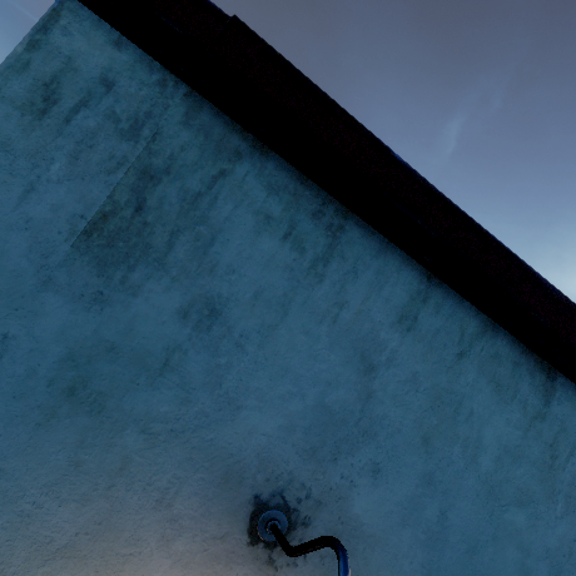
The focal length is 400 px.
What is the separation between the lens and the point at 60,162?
1341 mm

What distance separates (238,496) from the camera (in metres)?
1.38

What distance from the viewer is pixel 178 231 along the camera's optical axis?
4.72 ft

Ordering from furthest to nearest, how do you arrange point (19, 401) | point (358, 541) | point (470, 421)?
point (470, 421), point (358, 541), point (19, 401)

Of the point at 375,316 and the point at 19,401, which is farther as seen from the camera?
the point at 375,316

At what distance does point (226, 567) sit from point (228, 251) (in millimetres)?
1139

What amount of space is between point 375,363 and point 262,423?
0.52 metres

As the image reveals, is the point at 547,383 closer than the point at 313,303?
No

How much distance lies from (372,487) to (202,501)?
67 cm

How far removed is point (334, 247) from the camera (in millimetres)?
1631

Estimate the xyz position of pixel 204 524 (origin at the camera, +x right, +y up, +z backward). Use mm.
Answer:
(-294, -834, -1325)

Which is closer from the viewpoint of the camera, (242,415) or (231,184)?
(242,415)

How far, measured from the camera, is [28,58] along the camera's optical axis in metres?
1.35

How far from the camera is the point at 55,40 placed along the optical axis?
1.39 meters

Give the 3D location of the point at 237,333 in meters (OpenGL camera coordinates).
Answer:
(-0.19, -0.17, -1.46)

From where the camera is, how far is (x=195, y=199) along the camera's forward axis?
147 cm

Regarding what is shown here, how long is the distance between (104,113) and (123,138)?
102mm

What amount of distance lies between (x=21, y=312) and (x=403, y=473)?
1535 mm

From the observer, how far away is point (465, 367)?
176 centimetres

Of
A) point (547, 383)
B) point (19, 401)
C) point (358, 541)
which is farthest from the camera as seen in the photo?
point (547, 383)

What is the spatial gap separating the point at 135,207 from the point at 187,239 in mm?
206

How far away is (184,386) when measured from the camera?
53.9 inches

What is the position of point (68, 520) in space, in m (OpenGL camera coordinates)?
(-0.71, -0.75, -1.19)
